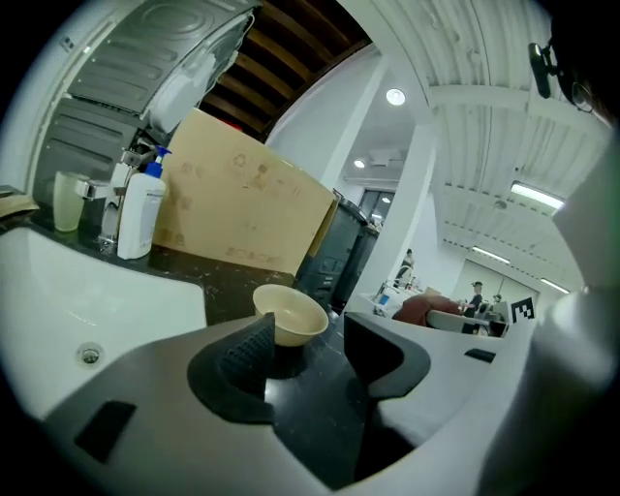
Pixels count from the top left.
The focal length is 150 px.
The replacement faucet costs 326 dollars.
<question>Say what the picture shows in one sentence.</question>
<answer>The picture shows a gripper's view of a pale bowl on a dark counter next to a white sink, with a pump bottle and cardboard nearby.</answer>
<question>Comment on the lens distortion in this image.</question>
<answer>Strong fisheye distortion with dark corners.</answer>
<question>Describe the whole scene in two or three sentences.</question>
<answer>A gripper with black fingers reaches toward a cream-colored bowl on a dark countertop beside a white sink. A pump bottle with a blue top, a greenish cup and a large sheet of cardboard stand behind the sink. In the background, people can be seen in a bright white room with ceiling lights.</answer>
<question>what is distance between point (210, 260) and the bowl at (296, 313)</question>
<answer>10.3 in</answer>
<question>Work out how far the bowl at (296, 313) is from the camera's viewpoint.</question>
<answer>9.1 in</answer>
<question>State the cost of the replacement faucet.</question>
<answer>The replacement faucet costs 326 dollars.</answer>
